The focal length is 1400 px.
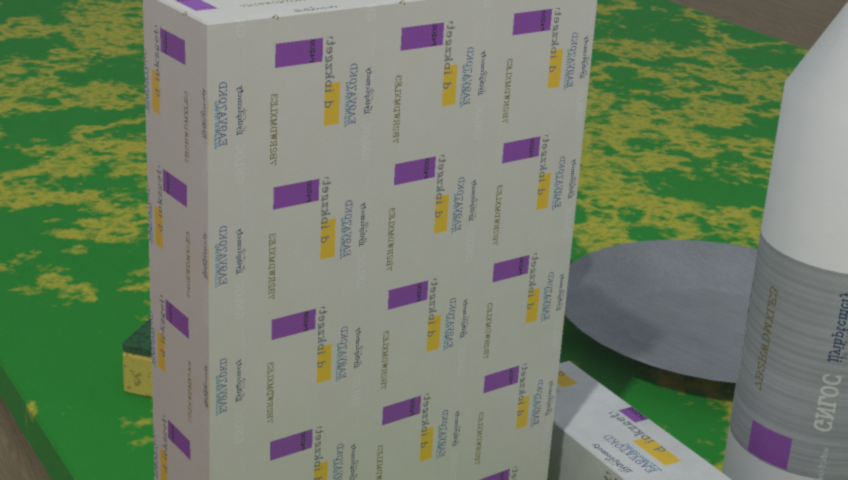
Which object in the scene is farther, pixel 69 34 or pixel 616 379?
pixel 69 34

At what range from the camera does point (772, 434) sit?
0.721 meters

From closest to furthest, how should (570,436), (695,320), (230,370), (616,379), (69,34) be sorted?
(230,370), (570,436), (616,379), (695,320), (69,34)

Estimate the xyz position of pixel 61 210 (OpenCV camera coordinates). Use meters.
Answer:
(-0.283, -0.023, 1.093)

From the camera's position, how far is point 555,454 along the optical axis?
76.3cm

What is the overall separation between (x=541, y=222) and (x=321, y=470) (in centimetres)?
15.6

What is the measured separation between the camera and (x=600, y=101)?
1.438 metres

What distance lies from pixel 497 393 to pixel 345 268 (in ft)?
0.421

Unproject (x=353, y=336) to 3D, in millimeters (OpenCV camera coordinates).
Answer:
(-31, 43, 624)

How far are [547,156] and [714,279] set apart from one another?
1.320 feet

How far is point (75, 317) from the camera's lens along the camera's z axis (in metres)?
0.926

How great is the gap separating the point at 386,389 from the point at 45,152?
2.164 feet

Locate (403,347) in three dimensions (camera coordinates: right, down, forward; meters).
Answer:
(-0.009, 0.050, 0.644)

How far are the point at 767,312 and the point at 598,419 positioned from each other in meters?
0.114

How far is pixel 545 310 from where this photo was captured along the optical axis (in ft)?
2.272

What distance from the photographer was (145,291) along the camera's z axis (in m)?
0.968

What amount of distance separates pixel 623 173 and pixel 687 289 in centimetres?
25.0

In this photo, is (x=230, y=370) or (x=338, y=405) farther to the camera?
(x=338, y=405)

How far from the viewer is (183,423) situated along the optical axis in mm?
616

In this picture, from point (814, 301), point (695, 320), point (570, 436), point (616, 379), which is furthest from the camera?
point (695, 320)

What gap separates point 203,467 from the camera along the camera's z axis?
0.607 metres

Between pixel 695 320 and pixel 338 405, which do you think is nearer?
pixel 338 405

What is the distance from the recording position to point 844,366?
2.268 ft
